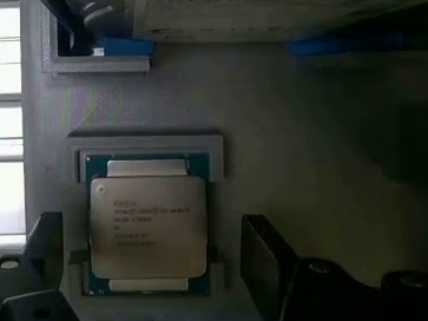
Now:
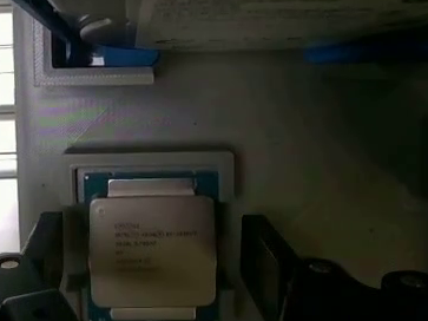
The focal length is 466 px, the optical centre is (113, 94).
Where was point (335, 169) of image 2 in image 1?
[318, 152]
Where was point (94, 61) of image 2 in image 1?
[95, 52]
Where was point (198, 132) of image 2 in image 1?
[191, 118]
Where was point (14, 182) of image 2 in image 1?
[21, 165]
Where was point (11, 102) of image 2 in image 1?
[18, 90]
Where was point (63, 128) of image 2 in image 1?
[66, 114]
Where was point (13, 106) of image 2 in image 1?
[20, 94]
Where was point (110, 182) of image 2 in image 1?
[109, 163]
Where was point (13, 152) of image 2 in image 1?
[20, 137]
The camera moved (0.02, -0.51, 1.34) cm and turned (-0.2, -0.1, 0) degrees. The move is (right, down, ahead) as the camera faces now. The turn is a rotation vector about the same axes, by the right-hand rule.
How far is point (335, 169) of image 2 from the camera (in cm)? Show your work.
Match in image 1: (318, 152)
Lens distortion: small
Corrected for the turn = (318, 152) rotated by (0.2, 0.1, 0) degrees = (319, 150)
Parallax in y = 150 − 169 = -19 px
Pixels from centre = 150 − 94 = 56 px
Depth = (focal length × move down − pixels from centre × move ahead) ÷ parallax = (466 × (-0.51) − 56 × 1.34) ÷ (-19) = (-237.66 − 75.04) ÷ (-19) = -312.7 ÷ (-19) = 16.5 cm
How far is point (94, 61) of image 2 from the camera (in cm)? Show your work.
Match in image 1: (95, 52)
Lens distortion: small
Corrected for the turn = (95, 52) rotated by (0.2, 0.1, 0) degrees = (96, 50)
Parallax in y = 50 − 61 = -11 px
Pixels from centre = 50 − 94 = -44 px
Depth = (focal length × move down − pixels from centre × move ahead) ÷ parallax = (466 × (-0.51) − (-44) × 1.34) ÷ (-11) = (-237.66 − (-58.96)) ÷ (-11) = -178.7 ÷ (-11) = 16.2 cm
